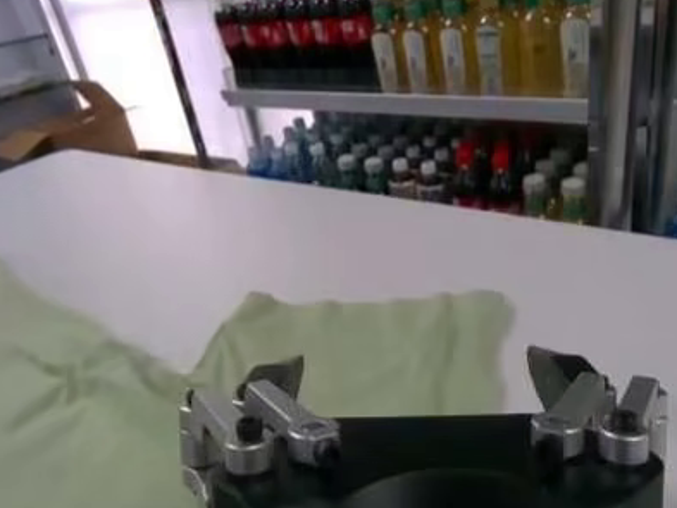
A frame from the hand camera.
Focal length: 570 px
Query: how far away is the point at (459, 193) from the camera in this shot
A) 26 centimetres
B) 52 centimetres
C) 217 centimetres
D) 106 centimetres
Result: D)
Query: At what distance from the camera does the sleeve at pixel (364, 350) appear?
A) 33 centimetres
B) 18 centimetres
Result: A)
Query: The point at (417, 45) or the point at (583, 61), which one's closer?
A) the point at (583, 61)
B) the point at (417, 45)
Result: A)
Query: Estimate depth: the point at (140, 83).
A) 274 centimetres
B) 519 centimetres
Result: A)
Query: I want to know how far the point at (417, 45) is from the sleeve at pixel (364, 350).
A) 39 centimetres
B) 161 centimetres
C) 80 centimetres
Result: C)
